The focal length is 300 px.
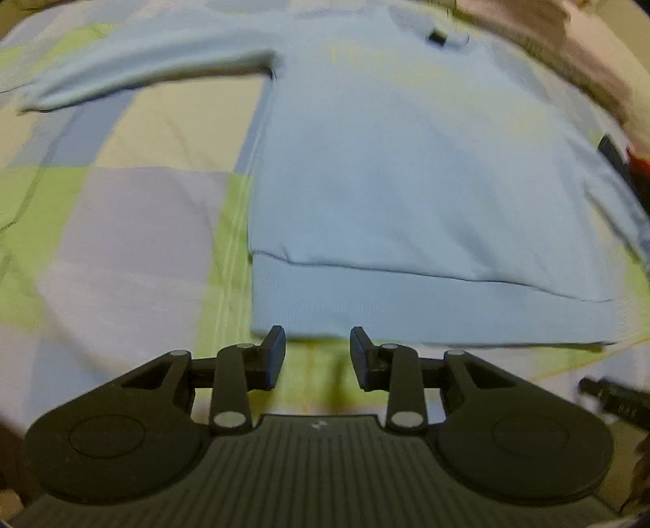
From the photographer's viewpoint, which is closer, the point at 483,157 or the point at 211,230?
the point at 211,230

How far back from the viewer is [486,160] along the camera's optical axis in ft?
0.965

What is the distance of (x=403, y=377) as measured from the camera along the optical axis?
81 millimetres

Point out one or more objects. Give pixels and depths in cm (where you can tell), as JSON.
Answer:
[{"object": "grey quilt", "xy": [569, 53]}, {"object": "light blue sweatshirt", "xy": [406, 163], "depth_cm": 26.1}]

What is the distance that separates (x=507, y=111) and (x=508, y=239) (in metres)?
0.263

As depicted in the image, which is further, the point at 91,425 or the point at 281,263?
the point at 281,263

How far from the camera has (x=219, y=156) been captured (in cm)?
23.6

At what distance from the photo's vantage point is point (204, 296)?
18.9cm

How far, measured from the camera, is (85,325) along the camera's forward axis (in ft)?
0.526

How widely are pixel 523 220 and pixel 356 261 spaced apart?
0.681ft

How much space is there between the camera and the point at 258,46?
29.6cm

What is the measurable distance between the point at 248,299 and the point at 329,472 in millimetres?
156

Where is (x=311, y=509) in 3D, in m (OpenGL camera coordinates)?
(-0.001, -0.041, -0.038)

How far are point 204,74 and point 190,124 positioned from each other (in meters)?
0.088

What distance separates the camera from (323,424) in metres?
0.061

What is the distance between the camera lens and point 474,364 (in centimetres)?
8.5

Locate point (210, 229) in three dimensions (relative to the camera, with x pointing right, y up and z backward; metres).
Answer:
(-0.078, 0.024, -0.209)

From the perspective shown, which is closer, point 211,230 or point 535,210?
point 211,230
